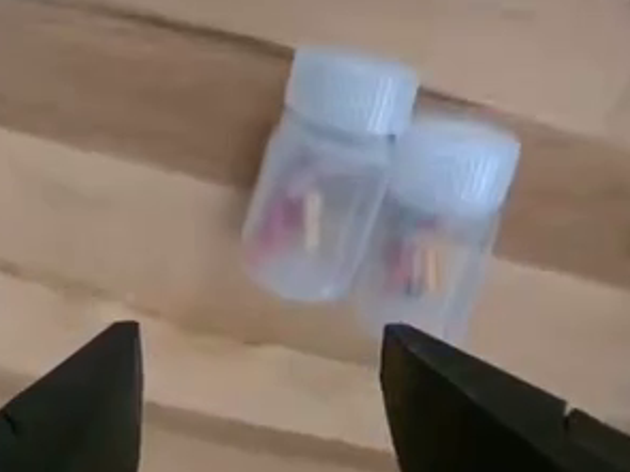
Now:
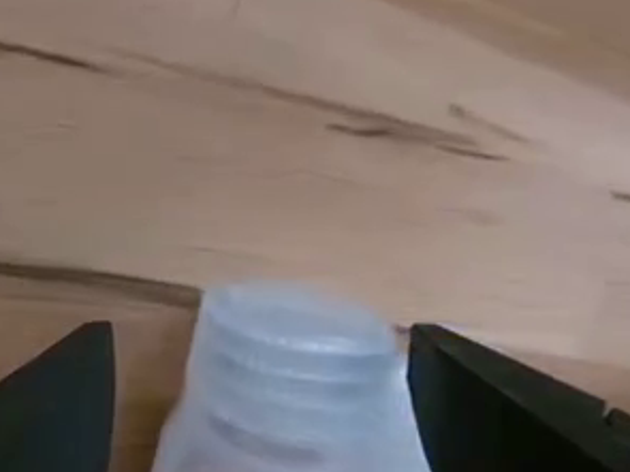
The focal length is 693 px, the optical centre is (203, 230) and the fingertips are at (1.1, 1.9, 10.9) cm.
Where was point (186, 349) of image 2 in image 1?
[286, 90]
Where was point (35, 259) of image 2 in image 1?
[194, 22]
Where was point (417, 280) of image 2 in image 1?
[457, 58]
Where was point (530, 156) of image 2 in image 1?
out of view
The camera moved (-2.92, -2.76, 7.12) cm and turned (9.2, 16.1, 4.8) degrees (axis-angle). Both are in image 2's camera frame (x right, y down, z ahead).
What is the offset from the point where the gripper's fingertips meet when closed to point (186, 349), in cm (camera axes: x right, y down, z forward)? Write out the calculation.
Same point in image 1: (286, 90)
Lens distortion: small
With the camera's turn undone = (286, 90) rotated by (-9.2, -16.1, -4.8) degrees = (83, 205)
Shift in y = 205 − 349 = -144 px
Pixels from centre = 205 − 230 = -25 px
Depth = (focal length × move down − pixels from centre × move ahead) / shift = (693 × (-2.76) − (-25) × 7.12) / (-144) = (-1912.68 − (-178)) / (-144) = -1734.68 / (-144) = 12.0 cm
Right of the camera = (x − centre x) × depth / focal length = (186 − 203) × 12.0 / 693 = -0.3 cm
Down from the camera = (y − centre y) × depth / focal length = (349 − 230) × 12.0 / 693 = 2.1 cm
From the fingertips = (right, down, depth) − fingertips = (-0.3, 2.1, 12.0) − (1.1, 1.9, 10.9) = (-1.4, 0.2, 1.1) cm
Is that point where the fingertips would close? maybe
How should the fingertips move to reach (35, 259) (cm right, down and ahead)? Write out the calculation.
Same point in image 1: (194, 22)
Lens distortion: small
With the camera's turn undone = (194, 22) rotated by (-9.2, -16.1, -4.8) degrees = (-16, 142)
Shift in y = 142 − 259 = -117 px
Pixels from centre = 142 − 230 = -88 px
Depth = (focal length × move down − pixels from centre × move ahead) / shift = (693 × (-2.76) − (-88) × 7.12) / (-117) = (-1912.68 − (-626.56)) / (-117) = -1286.12 / (-117) = 11.0 cm
Right of the camera = (x − centre x) × depth / focal length = (35 − 203) × 11.0 / 693 = -2.7 cm
Down from the camera = (y − centre y) × depth / focal length = (259 − 230) × 11.0 / 693 = 0.5 cm
From the fingertips = (right, down, depth) − fingertips = (-2.7, 0.5, 11.0) − (1.1, 1.9, 10.9) = (-3.8, -1.4, 0.1) cm
Is that point where the fingertips would close? maybe
